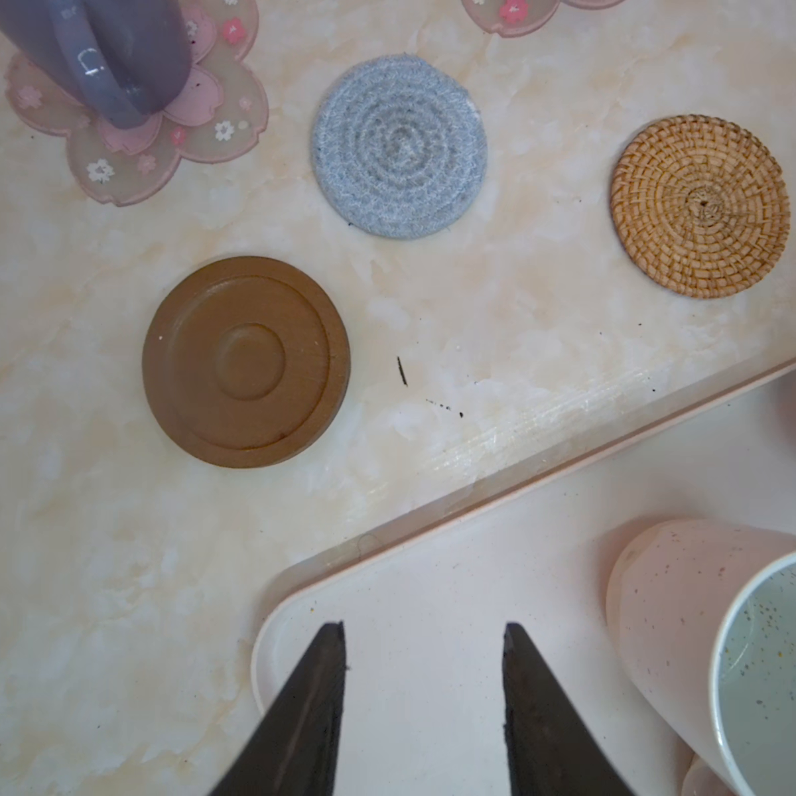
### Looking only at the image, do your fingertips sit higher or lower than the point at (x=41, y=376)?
The fingertips are lower in the image.

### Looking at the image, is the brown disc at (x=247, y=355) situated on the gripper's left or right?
Going by the photo, left.

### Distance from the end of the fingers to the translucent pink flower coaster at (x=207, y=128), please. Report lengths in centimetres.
The translucent pink flower coaster at (x=207, y=128) is 29.1 centimetres away.

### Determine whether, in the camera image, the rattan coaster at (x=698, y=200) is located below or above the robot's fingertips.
The rattan coaster at (x=698, y=200) appears above the robot's fingertips in the camera image.

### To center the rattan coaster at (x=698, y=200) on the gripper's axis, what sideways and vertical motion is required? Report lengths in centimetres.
To center the rattan coaster at (x=698, y=200) on the tool axis, the gripper moves 17.0 centimetres right and 6.3 centimetres up.

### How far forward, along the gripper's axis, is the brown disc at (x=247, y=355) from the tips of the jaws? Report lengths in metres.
0.166 metres in the pointing direction.

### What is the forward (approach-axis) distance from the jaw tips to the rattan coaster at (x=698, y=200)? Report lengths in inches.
Looks like 8.7 inches.

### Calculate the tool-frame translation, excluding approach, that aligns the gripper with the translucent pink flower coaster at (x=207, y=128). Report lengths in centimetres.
To line the gripper up with the translucent pink flower coaster at (x=207, y=128) in its own frame, it should move 12.4 centimetres left and 9.9 centimetres up.

